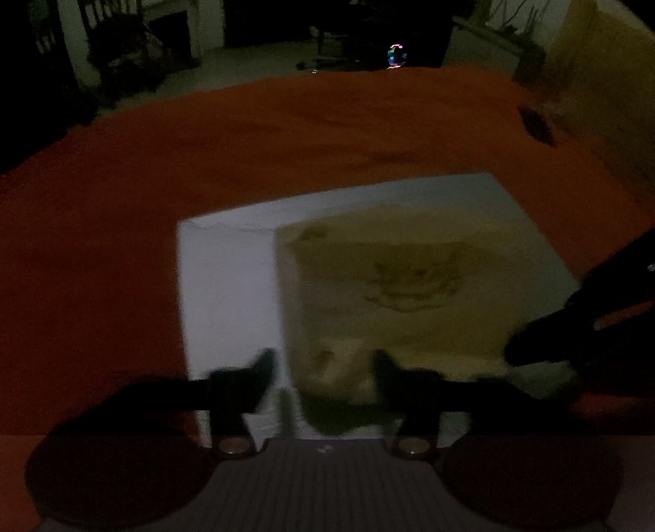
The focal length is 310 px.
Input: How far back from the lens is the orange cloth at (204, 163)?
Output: roughly 377 mm
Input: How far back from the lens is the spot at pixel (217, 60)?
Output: roughly 2032 mm
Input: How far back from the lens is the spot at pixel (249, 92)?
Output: roughly 506 mm
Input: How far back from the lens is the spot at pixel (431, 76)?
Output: roughly 617 mm
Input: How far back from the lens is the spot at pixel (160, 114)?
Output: roughly 469 mm
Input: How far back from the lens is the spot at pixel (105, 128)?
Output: roughly 456 mm
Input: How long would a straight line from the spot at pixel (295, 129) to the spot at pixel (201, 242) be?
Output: roughly 271 mm
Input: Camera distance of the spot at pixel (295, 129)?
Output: roughly 430 mm
